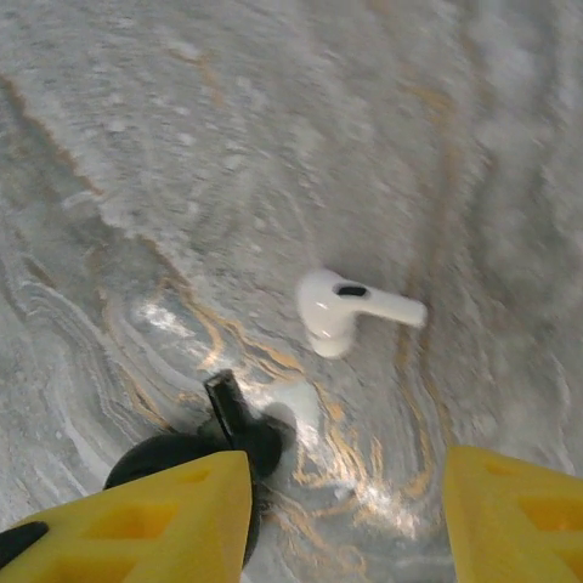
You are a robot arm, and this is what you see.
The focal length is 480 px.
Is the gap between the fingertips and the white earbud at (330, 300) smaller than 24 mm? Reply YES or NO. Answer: NO
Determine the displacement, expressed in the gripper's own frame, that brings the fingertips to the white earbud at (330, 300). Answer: left 4 mm; up 21 mm; forward 34 mm
